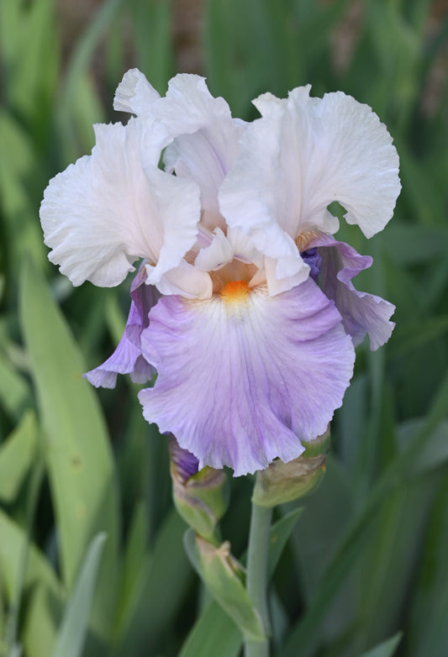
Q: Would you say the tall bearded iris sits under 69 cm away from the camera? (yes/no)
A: yes
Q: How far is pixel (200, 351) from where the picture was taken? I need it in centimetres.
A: 40.1 cm
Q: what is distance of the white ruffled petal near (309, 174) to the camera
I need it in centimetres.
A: 41.4 cm
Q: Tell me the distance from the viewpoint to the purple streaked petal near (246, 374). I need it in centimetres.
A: 40.1 cm
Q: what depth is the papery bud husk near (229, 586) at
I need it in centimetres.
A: 45.9 cm
